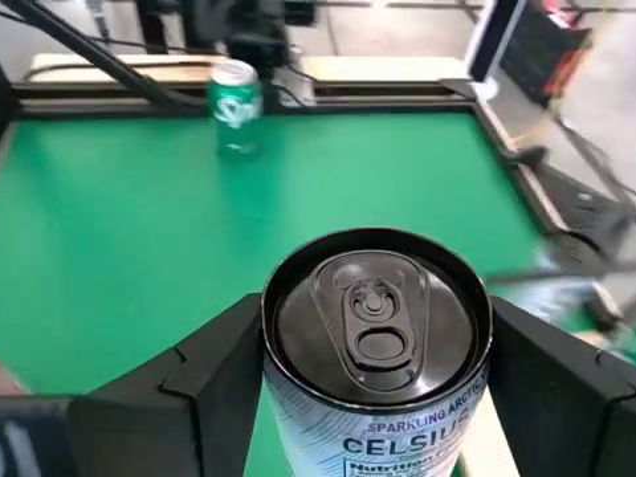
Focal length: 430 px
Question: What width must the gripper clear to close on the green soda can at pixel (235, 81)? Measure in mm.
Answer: 65mm, roughly.

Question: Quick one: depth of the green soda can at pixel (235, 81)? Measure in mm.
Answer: The depth is 523mm.

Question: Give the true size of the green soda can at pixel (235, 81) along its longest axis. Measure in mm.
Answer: Roughly 118mm.

